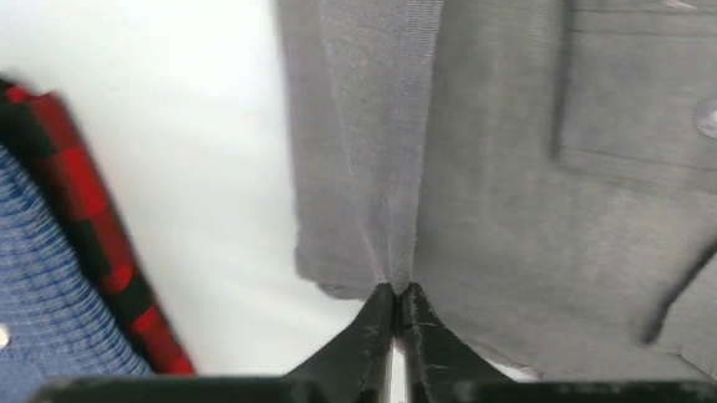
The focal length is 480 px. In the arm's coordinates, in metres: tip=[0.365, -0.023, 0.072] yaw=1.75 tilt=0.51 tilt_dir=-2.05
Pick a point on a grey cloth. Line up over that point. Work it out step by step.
Grey cloth: pixel (590, 246)
Going straight down, the gripper lands at: (453, 206)
Offset right in the image: about 0.054 m
Offset up in the image: about -0.006 m
Image right, in the arm's axes = (cos(yaw), sin(yaw)) = (cos(1.75), sin(1.75)) = (-0.178, 0.984)
Image up, in the arm's axes = (-sin(yaw), cos(yaw)) = (-0.984, -0.178)
Move = offset right * image right + offset up * image up = 0.054 * (-0.178, 0.984) + (-0.006) * (-0.984, -0.178) = (-0.004, 0.054) m
Target = tip + move = (0.365, -0.023) + (-0.004, 0.054) = (0.361, 0.031) m
Length of the move = sqrt((-0.004)^2 + 0.054^2) = 0.054 m
Already lined up (within 0.02 m)? 0.054 >= 0.02, so no
